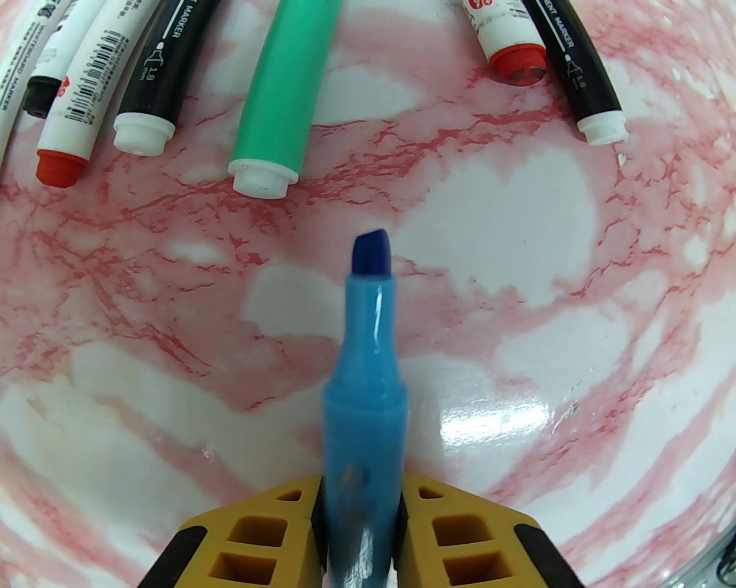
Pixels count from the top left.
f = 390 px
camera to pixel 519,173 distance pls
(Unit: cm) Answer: 8.9
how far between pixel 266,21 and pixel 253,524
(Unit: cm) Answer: 12.1
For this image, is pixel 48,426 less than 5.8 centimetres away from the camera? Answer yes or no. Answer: No.
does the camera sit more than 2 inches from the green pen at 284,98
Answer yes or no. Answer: Yes.
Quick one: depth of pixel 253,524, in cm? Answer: 6.9
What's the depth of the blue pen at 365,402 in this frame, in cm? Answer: 6.1
